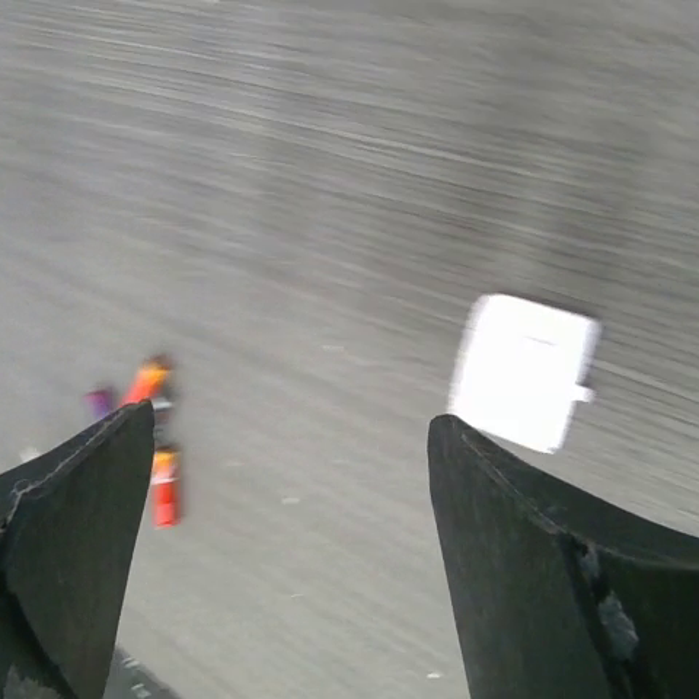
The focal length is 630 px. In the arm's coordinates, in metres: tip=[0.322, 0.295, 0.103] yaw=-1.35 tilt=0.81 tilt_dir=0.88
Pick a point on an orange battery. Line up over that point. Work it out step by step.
Orange battery: pixel (166, 459)
Spot straight below the gripper: (435, 339)
Error right in the picture ≈ -0.135 m
Error up in the picture ≈ -0.081 m
Picture right, in the arm's axes = (cos(yaw), sin(yaw)) = (cos(-1.35), sin(-1.35)) = (0.219, -0.976)
Picture up, in the arm's axes = (-sin(yaw), cos(yaw)) = (0.976, 0.219)
Move = error right × picture right + error up × picture up = -0.135 × (0.219, -0.976) + (-0.081) × (0.976, 0.219) = (-0.109, 0.114) m
Goal = tip + move = (0.322, 0.295) + (-0.109, 0.114) = (0.213, 0.409) m
Distance to move = √((-0.109)² + 0.114²) = 0.158 m
Lined up before the move (within 0.02 m)? 0.158 ≥ 0.02, so no
